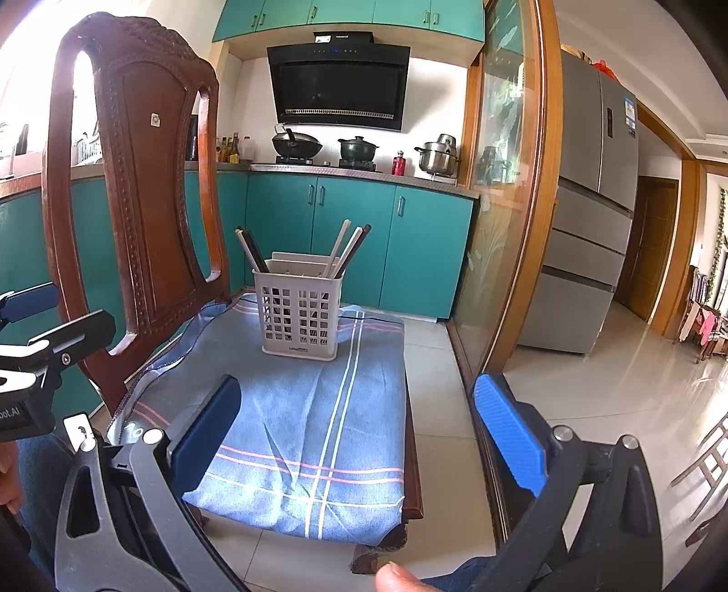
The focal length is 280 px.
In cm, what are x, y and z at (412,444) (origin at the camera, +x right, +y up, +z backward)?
(6.8, -19.3, -32.7)

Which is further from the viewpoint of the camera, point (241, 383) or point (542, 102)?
point (542, 102)

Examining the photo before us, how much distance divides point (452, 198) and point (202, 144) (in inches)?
48.48

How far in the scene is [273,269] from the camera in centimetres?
48.2

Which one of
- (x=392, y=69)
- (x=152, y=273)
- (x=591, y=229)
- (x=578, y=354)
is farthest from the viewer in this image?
(x=578, y=354)

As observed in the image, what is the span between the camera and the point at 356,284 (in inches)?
62.73

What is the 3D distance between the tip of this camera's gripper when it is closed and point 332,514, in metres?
0.20

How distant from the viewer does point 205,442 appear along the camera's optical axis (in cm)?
7.2

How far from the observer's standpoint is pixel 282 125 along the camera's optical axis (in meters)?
1.65

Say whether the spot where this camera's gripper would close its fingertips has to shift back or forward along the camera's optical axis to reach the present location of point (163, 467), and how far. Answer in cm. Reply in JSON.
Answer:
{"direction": "back", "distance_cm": 7.7}

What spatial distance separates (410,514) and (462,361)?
1.08m

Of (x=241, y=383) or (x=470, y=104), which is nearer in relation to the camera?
(x=241, y=383)

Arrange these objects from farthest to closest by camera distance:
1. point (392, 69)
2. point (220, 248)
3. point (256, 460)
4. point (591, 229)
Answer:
1. point (392, 69)
2. point (591, 229)
3. point (220, 248)
4. point (256, 460)

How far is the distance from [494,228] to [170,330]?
122.1cm

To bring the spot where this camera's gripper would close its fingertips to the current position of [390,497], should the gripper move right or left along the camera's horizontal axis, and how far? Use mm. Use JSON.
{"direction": "right", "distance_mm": 29}

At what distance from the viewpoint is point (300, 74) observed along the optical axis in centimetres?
132.8

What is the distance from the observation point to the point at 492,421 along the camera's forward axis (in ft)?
0.30

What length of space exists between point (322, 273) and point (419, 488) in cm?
36.9

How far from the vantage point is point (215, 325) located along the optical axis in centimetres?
49.6

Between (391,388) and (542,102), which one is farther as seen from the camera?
(542,102)

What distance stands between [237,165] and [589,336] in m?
2.32

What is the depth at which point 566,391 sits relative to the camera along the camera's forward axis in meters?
1.09

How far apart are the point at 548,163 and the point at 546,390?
1.04m

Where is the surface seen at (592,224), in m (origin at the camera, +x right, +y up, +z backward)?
(1.282, 0.399, -1.116)

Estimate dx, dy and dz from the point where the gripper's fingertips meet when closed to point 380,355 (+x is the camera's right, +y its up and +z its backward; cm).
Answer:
(3.3, -6.7, -35.9)

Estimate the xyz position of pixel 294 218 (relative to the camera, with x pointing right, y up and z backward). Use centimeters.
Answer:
(-36.7, 43.2, -147.2)

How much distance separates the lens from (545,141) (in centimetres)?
66.3
